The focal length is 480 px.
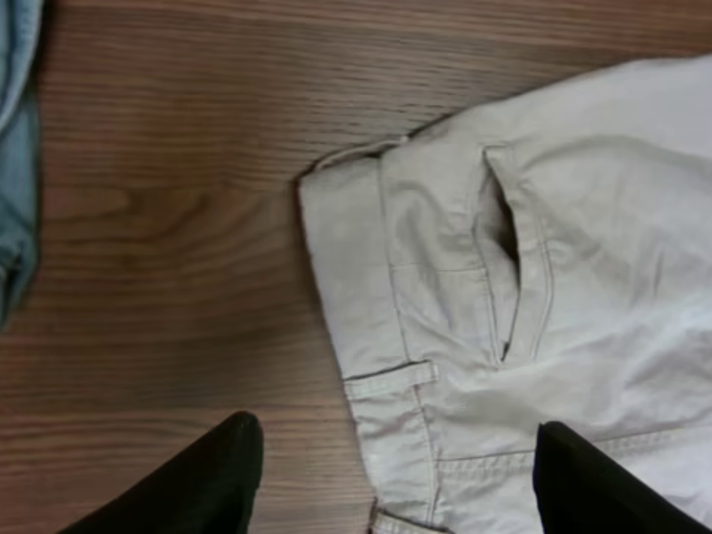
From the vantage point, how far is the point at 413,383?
0.296 m

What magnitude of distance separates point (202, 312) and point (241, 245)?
43 millimetres

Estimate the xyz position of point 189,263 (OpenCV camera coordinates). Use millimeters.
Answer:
(-90, -2, 273)

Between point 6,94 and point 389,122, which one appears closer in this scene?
point 6,94

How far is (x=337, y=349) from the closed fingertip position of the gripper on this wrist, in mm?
196

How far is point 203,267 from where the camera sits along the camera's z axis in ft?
0.898

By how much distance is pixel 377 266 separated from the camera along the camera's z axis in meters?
0.283

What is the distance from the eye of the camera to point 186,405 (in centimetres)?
28.6

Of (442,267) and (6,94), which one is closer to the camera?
(6,94)

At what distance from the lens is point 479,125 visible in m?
0.275

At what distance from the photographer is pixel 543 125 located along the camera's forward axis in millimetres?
278

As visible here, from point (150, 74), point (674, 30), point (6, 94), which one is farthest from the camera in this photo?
point (674, 30)

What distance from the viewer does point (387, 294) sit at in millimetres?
286

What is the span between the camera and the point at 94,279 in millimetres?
269

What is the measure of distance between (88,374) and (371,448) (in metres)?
0.167

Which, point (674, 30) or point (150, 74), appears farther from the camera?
point (674, 30)

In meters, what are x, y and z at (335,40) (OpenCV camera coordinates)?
(-0.010, -0.122, 0.260)

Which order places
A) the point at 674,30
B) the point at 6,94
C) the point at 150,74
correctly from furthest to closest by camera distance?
the point at 674,30 → the point at 150,74 → the point at 6,94

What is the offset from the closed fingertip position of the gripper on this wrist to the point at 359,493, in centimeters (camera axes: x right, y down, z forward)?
(-0.5, 11.0, 21.2)

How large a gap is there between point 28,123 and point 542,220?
0.898 feet

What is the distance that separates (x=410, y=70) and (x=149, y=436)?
0.255m

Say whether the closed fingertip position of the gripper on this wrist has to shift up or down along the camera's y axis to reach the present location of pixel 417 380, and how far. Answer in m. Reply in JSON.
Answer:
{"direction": "down", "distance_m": 0.036}

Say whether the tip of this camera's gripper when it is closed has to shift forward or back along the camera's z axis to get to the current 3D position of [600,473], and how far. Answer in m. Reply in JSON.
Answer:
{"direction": "back", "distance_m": 0.028}

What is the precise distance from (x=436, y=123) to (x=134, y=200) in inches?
6.66

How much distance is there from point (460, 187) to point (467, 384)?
12.1cm

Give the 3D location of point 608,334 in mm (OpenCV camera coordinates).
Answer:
(157, 42, 285)

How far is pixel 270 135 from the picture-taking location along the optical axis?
0.265 meters
